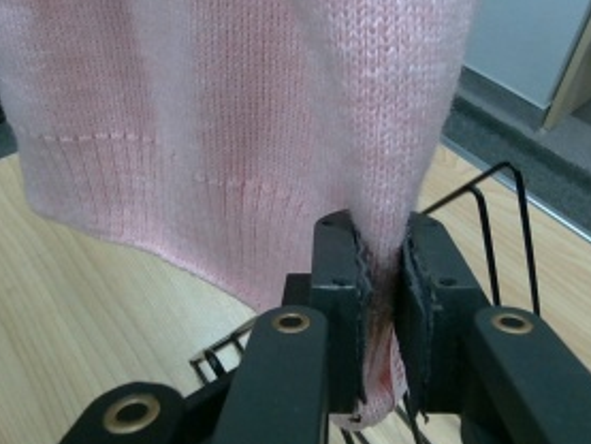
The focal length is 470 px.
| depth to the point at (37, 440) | 0.312 metres |
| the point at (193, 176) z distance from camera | 0.177 metres |
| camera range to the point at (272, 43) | 0.123 metres |
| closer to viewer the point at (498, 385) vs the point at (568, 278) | the point at (498, 385) |
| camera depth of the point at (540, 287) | 0.362 metres |
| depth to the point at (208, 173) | 0.172 metres |
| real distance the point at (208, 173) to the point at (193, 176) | 0.008 metres |
